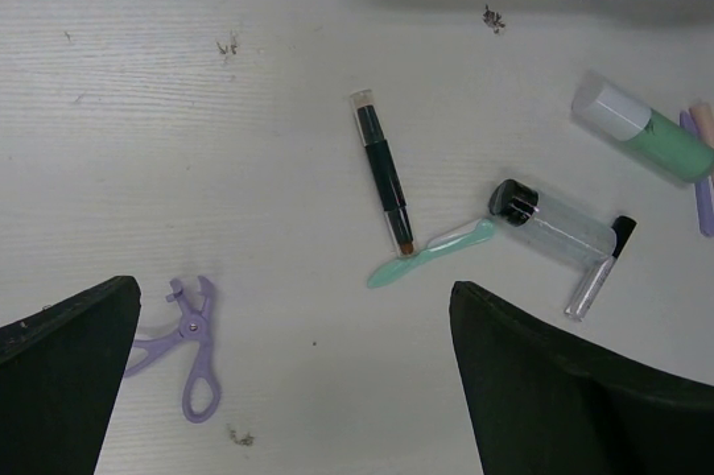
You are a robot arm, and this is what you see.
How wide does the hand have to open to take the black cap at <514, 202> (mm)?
31 millimetres.
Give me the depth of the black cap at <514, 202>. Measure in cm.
35.9 centimetres.
